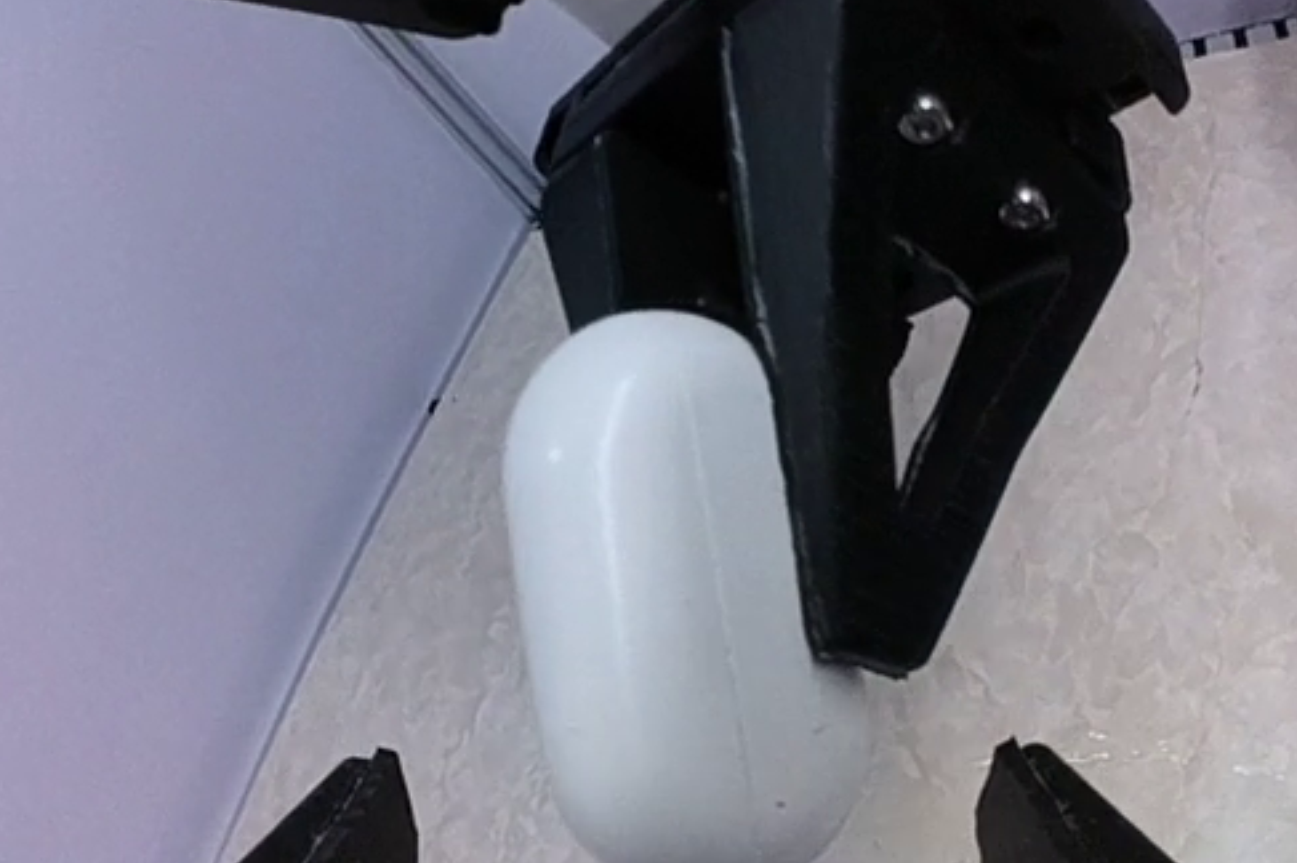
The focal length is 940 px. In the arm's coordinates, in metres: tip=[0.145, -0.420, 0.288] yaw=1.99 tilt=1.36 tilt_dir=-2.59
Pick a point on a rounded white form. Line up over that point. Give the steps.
Rounded white form: pixel (707, 749)
Where the gripper would land: (693, 802)
Offset right in the picture ≈ 0.008 m
Offset up in the picture ≈ 0.001 m
Picture right, in the arm's axes = (cos(yaw), sin(yaw)) = (cos(1.99), sin(1.99)) = (-0.407, 0.913)
Picture up, in the arm's axes = (-sin(yaw), cos(yaw)) = (-0.913, -0.407)
Move = offset right * picture right + offset up * picture up = 0.008 * (-0.407, 0.913) + 0.001 * (-0.913, -0.407) = (-0.004, 0.007) m
Target = tip + move = (0.145, -0.420) + (-0.004, 0.007) = (0.141, -0.413) m
Distance to move = sqrt((-0.004)^2 + 0.007^2) = 0.008 m
Lined up before the move (within 0.02 m)? 0.008 < 0.02, so yes
